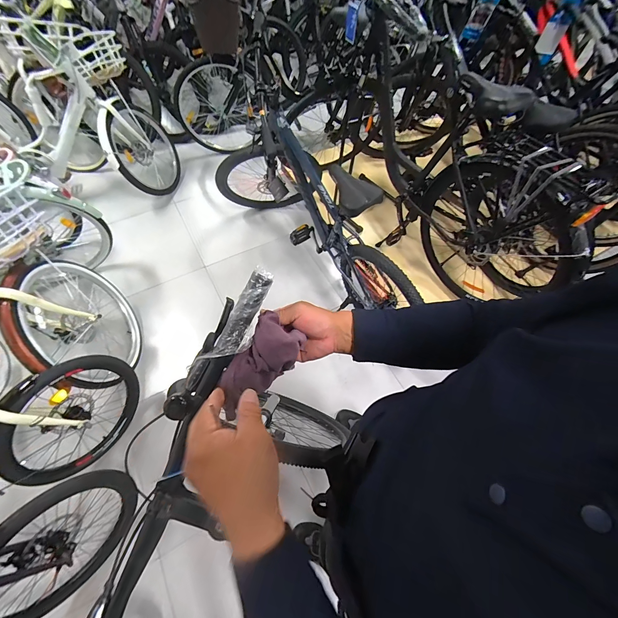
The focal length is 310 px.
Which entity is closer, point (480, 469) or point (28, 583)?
point (480, 469)

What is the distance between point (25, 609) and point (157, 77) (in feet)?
8.778

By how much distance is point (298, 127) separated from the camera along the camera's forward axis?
206.5 cm

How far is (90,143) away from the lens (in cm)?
200.0

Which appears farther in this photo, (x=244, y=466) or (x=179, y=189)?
(x=179, y=189)

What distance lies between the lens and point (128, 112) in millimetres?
1796

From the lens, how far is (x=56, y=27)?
5.275ft

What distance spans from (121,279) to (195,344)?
538mm

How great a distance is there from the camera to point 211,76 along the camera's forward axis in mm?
2106

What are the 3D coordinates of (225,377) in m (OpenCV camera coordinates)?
(-0.120, 0.098, 0.440)

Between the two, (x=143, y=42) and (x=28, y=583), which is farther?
(x=143, y=42)

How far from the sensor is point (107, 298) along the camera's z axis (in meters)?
1.597

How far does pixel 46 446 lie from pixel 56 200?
0.958m

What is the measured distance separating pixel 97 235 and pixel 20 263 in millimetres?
522

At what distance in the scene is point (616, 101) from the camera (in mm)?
1774

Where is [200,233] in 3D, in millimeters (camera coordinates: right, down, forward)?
(-688, -479, 1921)

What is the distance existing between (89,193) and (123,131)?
63.3 centimetres

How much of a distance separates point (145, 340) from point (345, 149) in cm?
165.9

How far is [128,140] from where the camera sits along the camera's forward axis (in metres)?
1.750

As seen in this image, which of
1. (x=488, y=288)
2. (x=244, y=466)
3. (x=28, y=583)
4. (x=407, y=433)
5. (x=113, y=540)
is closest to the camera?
(x=244, y=466)

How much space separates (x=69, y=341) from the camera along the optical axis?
121.8cm

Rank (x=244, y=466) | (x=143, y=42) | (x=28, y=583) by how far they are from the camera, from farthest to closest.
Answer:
(x=143, y=42)
(x=28, y=583)
(x=244, y=466)

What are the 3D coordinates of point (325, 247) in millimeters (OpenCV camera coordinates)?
(85, -306, 1511)
